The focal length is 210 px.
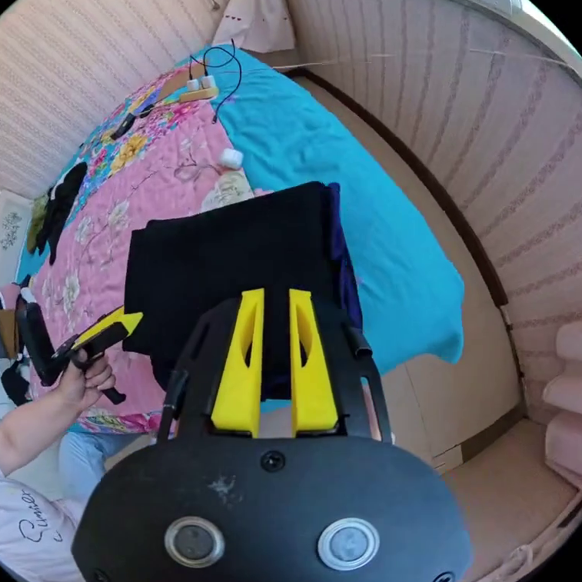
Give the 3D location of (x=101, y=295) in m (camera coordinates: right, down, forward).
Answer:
(-0.521, 0.013, 0.449)

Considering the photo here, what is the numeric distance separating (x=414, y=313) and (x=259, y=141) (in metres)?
0.477

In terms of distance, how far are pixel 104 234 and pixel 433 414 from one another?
1370 millimetres

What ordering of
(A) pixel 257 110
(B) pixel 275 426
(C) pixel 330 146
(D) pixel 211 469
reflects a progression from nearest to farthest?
(D) pixel 211 469
(C) pixel 330 146
(A) pixel 257 110
(B) pixel 275 426

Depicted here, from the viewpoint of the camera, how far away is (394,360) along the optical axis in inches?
12.30

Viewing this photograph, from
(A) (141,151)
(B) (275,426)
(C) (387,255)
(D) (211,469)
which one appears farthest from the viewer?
(B) (275,426)

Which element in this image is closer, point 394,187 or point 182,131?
point 394,187

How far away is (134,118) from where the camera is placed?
2.269 ft

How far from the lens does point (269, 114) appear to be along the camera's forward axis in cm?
43.9

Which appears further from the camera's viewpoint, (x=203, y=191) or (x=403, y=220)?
(x=203, y=191)

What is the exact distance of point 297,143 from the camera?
0.400m

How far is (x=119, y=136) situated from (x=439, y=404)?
191.0 centimetres

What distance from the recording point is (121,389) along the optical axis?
37.9cm

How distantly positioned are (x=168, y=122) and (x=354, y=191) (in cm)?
78.9

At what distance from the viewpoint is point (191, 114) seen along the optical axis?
0.554 metres

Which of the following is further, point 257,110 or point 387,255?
point 257,110

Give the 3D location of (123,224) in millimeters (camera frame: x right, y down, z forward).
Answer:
(-484, -197, 489)

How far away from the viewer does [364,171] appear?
353 mm

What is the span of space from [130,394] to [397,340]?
1.841 feet

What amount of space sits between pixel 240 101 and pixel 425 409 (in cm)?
127.5

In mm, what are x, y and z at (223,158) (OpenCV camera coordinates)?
(-144, -290, 404)

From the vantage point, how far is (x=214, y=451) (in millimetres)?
44

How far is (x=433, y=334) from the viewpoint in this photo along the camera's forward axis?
0.996ft
